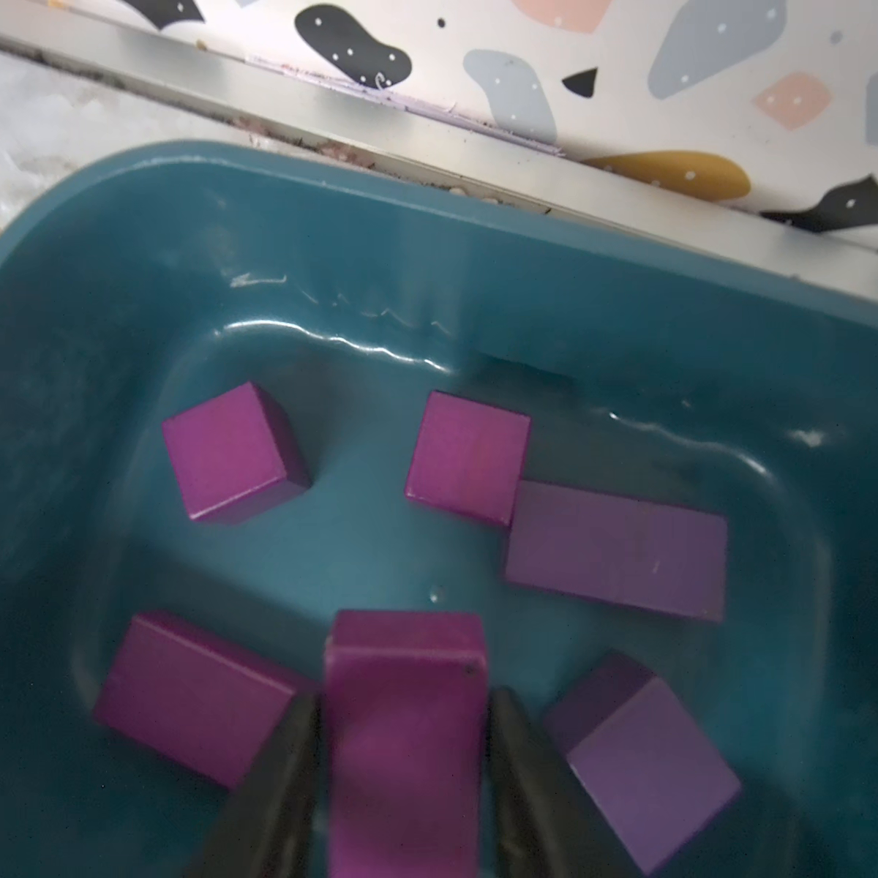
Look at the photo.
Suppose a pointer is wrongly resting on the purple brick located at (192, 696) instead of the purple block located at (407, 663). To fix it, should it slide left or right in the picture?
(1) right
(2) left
1
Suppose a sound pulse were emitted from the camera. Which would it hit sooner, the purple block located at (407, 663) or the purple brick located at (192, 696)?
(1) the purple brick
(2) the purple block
2
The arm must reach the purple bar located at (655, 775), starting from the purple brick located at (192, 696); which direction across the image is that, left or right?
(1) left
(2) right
2
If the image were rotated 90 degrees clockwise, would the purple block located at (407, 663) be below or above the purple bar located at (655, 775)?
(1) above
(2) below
1
